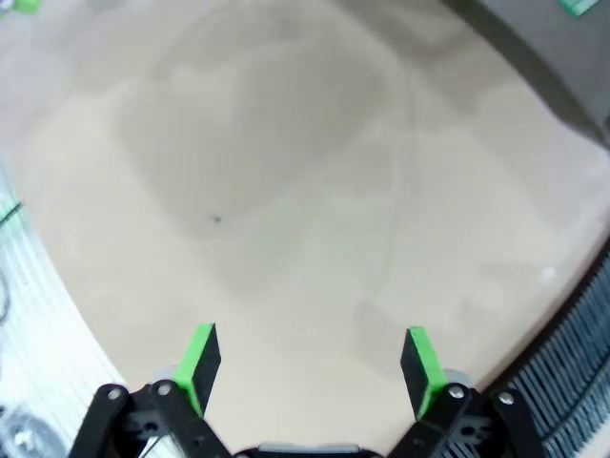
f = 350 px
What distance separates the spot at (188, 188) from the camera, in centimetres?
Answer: approximately 30.8 cm
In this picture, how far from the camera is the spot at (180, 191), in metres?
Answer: approximately 0.308 m
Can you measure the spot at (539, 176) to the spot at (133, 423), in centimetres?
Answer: approximately 39.3 cm
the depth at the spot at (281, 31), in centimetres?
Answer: approximately 32.0 cm
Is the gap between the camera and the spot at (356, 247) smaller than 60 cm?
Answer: yep
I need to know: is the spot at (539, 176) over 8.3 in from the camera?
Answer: yep
